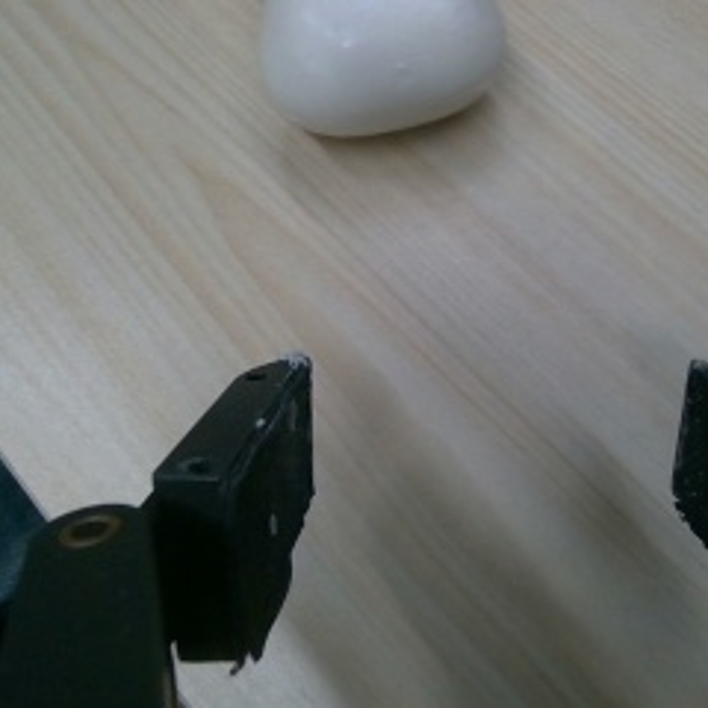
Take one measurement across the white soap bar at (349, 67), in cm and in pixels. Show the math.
True size ~ 4.8 cm
Edges: (264, 67), (497, 67)
Apparent size = 497 - 264 = 233 px
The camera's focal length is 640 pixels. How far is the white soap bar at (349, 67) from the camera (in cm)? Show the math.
Distance from the camera = focal length * true size / apparent size = 640 * 4.8 / 233 = 13.2 cm
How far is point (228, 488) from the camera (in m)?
0.066
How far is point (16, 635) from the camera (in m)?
0.052
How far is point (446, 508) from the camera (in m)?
0.124
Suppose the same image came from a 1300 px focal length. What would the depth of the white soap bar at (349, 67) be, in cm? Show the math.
Distance from the camera = focal length * true size / apparent size = 1300 * 4.8 / 233 = 26.8 cm
